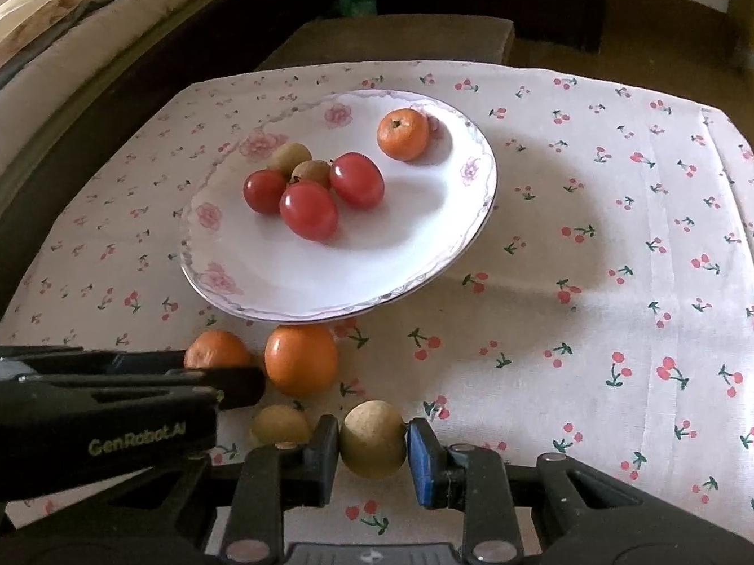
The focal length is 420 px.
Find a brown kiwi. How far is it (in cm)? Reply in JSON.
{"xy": [373, 440], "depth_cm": 13.2}
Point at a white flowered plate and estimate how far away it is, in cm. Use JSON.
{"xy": [277, 282], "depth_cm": 22.7}
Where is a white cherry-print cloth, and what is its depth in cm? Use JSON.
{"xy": [621, 276], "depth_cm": 19.3}
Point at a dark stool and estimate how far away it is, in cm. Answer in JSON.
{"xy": [395, 39], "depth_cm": 38.0}
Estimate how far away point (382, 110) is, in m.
0.26
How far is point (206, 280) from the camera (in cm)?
20.8
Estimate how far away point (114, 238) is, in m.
0.29
